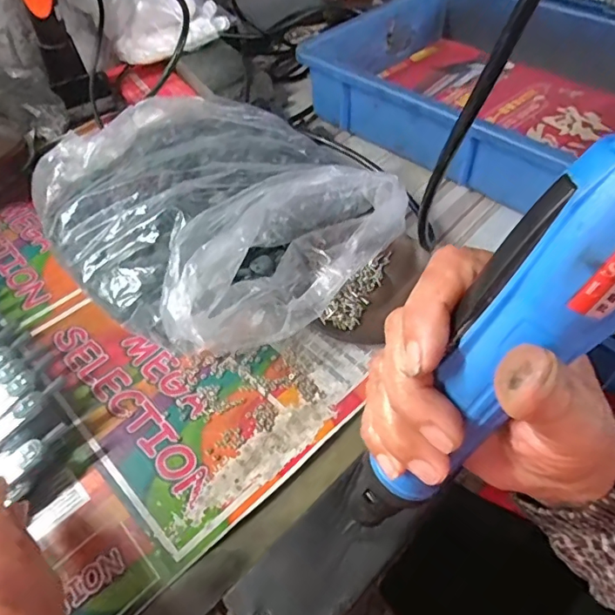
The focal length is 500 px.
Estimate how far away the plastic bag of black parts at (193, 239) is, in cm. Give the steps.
Edges: (33, 201), (408, 201)
Actual span ≈ 31.3 cm
Apparent span = 408 - 33 = 375 px
Distance = focal length × actual span / apparent span = 500 × 31.3 / 375 = 41.7 cm
